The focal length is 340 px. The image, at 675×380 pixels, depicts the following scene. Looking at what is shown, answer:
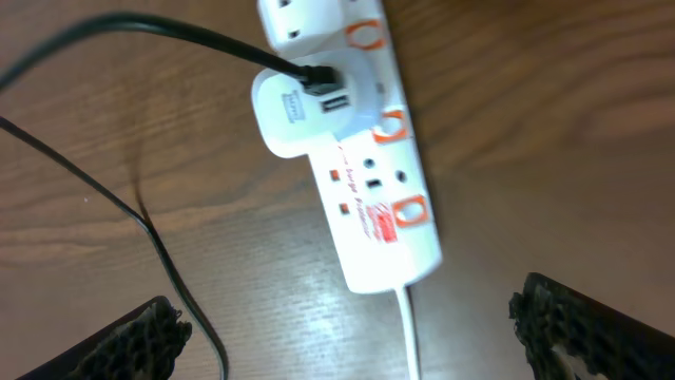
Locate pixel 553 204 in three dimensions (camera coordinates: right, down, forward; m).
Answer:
(0.142, 0.010, 0.221)

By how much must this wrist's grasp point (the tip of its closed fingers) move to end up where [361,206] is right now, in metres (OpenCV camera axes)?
(0.017, -0.023, 0.124)

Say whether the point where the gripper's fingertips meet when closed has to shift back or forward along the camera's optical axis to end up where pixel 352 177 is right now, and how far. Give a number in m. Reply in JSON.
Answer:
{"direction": "forward", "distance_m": 0.120}

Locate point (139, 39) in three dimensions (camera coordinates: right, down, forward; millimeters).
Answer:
(-142, -108, 247)

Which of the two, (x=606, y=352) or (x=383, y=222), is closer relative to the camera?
(x=606, y=352)

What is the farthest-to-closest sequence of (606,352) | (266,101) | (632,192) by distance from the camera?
(632,192)
(266,101)
(606,352)

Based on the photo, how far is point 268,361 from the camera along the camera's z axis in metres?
0.281

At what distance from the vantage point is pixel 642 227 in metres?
0.214

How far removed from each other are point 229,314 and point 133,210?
0.375 ft

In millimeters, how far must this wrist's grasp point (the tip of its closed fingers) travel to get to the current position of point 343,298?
170

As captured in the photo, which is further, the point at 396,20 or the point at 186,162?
the point at 186,162

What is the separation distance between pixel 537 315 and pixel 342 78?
13.1 cm

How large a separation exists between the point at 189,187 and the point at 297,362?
164mm

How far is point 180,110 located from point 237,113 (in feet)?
0.147

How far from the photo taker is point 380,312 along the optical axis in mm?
255

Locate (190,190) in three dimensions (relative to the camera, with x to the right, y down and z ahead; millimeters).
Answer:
(-111, 2, 263)

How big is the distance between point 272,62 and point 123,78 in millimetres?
198

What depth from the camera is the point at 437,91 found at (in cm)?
22.0

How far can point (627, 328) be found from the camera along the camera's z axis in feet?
0.210

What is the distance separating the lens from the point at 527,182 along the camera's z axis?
22.1cm

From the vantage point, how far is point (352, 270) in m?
0.230

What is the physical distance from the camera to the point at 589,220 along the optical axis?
21.9 cm

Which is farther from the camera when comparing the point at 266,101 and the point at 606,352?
the point at 266,101

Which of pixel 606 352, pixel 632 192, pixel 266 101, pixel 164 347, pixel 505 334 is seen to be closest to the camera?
pixel 606 352

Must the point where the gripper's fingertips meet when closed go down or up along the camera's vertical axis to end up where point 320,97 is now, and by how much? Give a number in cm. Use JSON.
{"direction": "up", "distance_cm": 8.2}

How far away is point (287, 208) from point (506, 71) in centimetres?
17.2

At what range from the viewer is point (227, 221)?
0.862 ft
